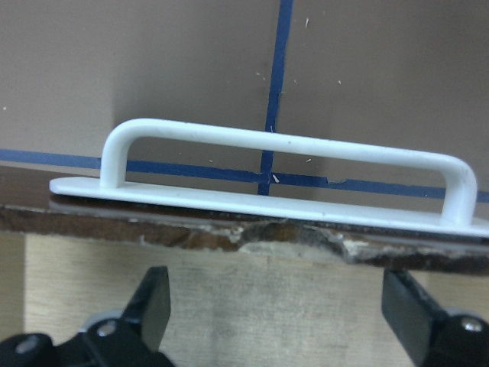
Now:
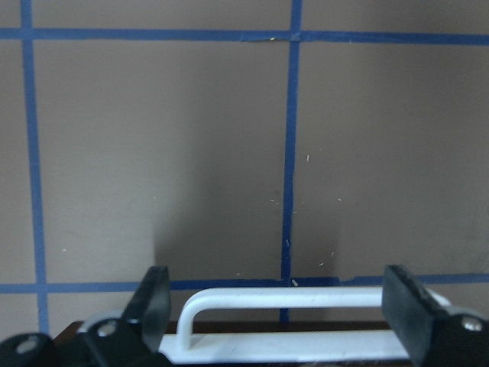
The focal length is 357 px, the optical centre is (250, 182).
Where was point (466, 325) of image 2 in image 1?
on the gripper
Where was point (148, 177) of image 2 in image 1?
[109, 27]
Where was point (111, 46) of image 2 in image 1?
out of view
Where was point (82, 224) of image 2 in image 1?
[27, 79]
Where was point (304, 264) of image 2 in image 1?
[289, 157]
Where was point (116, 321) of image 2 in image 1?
on the gripper
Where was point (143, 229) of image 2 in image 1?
[100, 93]
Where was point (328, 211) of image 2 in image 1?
[325, 95]
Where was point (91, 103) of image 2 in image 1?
out of view
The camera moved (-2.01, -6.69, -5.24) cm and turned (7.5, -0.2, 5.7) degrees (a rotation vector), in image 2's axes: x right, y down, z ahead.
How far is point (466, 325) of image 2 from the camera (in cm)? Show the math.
In image 1: it moves with the camera, so can't triangulate
Estimated depth ≈ 9.5 cm
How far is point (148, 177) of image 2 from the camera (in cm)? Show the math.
In image 1: (109, 27)
Lens distortion: small
With the camera's turn undone = (109, 27) rotated by (-7.5, 0.2, -5.7) degrees = (105, 94)
Parallax in y = 94 - 177 = -83 px
Pixels from centre = 94 - 182 = -88 px
Depth = (focal length × move down - pixels from centre × move ahead) / parallax = (357 × (-6.69) - (-88) × (-5.24)) / (-83) = (-2388.33 - 461.12) / (-83) = -2849.45 / (-83) = 34.3 cm
